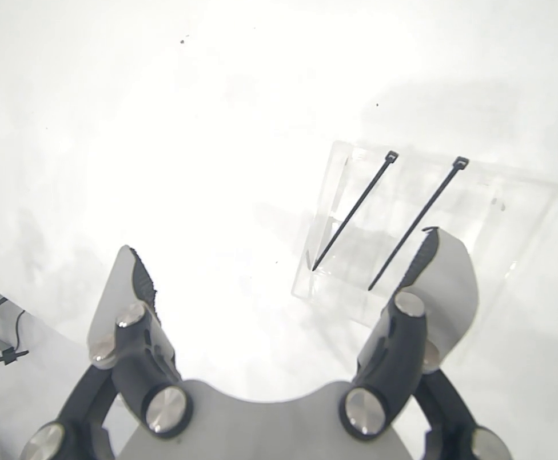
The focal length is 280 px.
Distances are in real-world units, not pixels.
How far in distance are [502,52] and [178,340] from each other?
321 millimetres

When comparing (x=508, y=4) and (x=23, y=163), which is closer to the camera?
(x=508, y=4)

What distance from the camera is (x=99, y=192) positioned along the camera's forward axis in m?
0.266

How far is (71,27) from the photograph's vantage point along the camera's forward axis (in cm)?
23.5

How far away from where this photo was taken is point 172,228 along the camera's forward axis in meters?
0.236

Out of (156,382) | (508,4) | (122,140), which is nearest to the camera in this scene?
(156,382)

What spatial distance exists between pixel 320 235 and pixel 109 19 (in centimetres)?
25.5

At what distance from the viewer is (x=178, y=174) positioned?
222 millimetres

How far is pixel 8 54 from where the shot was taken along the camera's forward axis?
0.276m

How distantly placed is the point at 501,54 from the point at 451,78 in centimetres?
2.1

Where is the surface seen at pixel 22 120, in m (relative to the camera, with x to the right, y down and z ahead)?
(-0.295, -0.126, 0.290)

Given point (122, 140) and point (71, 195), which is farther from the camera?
point (71, 195)

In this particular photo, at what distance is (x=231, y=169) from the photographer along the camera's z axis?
0.660ft

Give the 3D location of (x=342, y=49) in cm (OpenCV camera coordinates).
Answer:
(3.9, -10.9, 15.6)

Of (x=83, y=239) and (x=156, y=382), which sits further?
(x=83, y=239)

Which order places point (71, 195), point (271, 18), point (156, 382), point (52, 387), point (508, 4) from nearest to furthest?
point (156, 382) → point (508, 4) → point (271, 18) → point (71, 195) → point (52, 387)

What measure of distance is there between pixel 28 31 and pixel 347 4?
0.322 metres

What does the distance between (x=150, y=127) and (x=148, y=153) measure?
2.2 centimetres

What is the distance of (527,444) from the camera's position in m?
0.156

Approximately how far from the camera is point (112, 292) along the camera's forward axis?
83 mm

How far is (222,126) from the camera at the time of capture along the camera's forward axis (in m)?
0.197

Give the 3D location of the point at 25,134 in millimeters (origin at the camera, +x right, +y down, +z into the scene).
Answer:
(-294, -112, 293)

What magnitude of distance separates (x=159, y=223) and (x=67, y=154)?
5.55 inches
